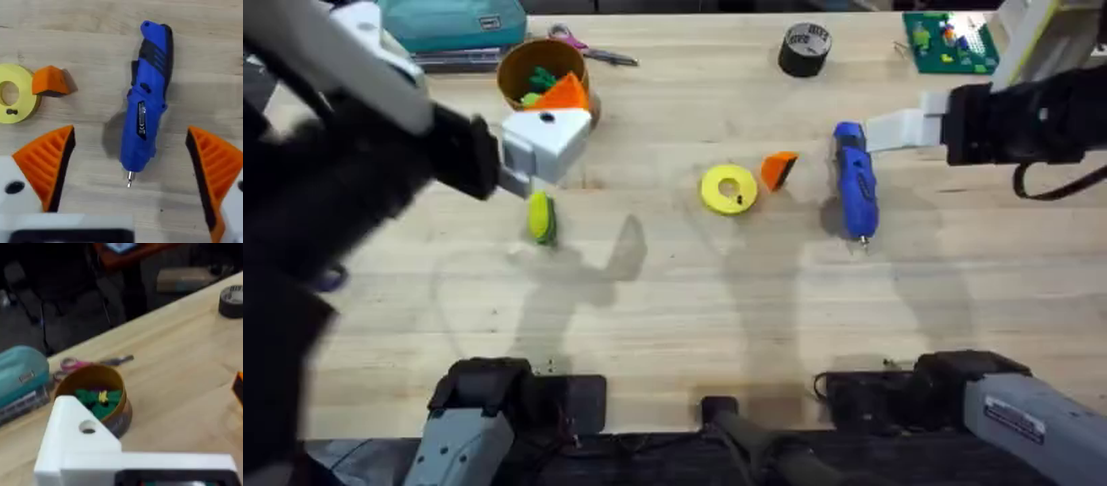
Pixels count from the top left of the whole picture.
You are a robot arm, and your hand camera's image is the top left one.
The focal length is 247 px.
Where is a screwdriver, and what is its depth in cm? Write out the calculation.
Location: (144, 101)
Edges: (136, 172), (158, 23)
Apparent span = √((158 − 136)² + (172 − 23)²) = 151 px
Physical span ≈ 20.1 cm
Depth = focal length × physical span ÷ apparent span = 247 × 20.1 ÷ 151 = 32.9 cm
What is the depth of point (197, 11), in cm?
35.6
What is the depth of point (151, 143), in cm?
33.0
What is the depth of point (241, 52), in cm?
35.5
